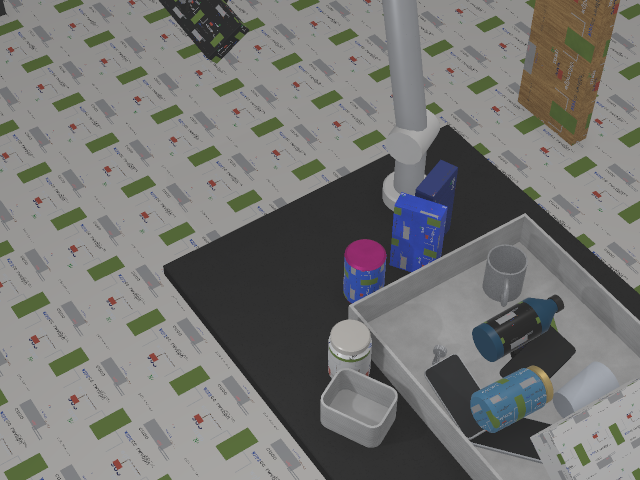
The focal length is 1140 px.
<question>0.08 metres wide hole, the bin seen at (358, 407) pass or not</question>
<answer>nope</answer>
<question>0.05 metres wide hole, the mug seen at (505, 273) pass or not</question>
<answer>nope</answer>
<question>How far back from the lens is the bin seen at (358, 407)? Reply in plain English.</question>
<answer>The camera is separated from the bin seen at (358, 407) by 1.93 metres.</answer>
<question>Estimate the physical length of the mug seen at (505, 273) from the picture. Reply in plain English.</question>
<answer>The object referred to as the mug seen at (505, 273) is roughly 0.10 metres long.</answer>
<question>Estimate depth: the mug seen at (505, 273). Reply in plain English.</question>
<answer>In this image, the depth of the mug seen at (505, 273) is roughly 2.02 metres.</answer>
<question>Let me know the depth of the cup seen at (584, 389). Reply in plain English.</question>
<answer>From where the picture was taken, the cup seen at (584, 389) is about 1.87 metres away.</answer>
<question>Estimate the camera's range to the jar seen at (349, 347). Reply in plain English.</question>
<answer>The estimated depth of the jar seen at (349, 347) from the camera is 1.88 metres.</answer>
